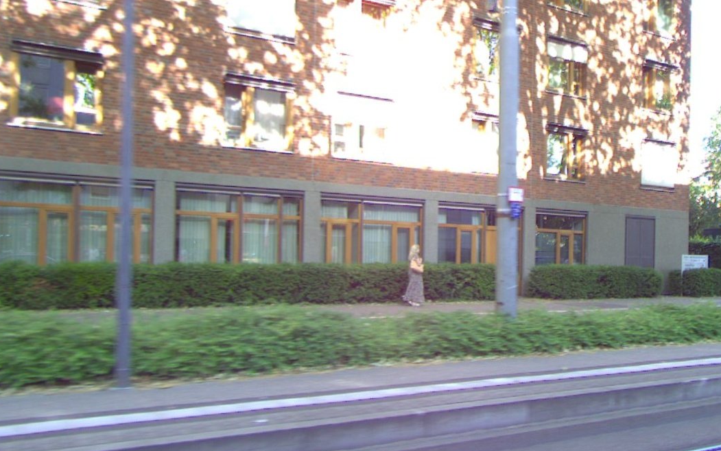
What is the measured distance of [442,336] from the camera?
822 cm

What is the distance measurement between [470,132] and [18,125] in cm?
1356

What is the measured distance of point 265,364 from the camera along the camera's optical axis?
7.16 metres

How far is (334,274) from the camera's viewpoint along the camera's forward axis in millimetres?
18229

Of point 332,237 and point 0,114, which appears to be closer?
point 0,114

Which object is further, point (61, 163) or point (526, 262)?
point (526, 262)

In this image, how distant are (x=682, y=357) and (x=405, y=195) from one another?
14.2m

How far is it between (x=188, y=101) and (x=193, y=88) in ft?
1.22

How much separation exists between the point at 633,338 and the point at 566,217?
55.3 feet

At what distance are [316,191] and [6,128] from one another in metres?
7.87

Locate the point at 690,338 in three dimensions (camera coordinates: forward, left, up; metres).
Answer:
(9.61, -4.90, -1.61)

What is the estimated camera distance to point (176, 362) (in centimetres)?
687

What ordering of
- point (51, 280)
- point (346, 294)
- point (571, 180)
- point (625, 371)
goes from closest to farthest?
point (625, 371)
point (51, 280)
point (346, 294)
point (571, 180)

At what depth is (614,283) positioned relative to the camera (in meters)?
22.8

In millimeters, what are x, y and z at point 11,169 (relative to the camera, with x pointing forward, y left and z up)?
(16680, 8172, 1247)

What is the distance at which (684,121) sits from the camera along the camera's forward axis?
90.4 ft

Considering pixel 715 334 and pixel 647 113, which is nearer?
pixel 715 334

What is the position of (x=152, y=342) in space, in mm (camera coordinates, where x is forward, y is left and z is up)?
(6932, 2072, -1131)

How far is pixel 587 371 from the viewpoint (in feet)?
21.8

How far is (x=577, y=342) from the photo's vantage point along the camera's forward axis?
9008 millimetres

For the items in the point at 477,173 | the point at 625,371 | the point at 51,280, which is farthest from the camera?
the point at 477,173

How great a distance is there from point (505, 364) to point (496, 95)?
12.2ft

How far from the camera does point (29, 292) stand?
15.1 meters
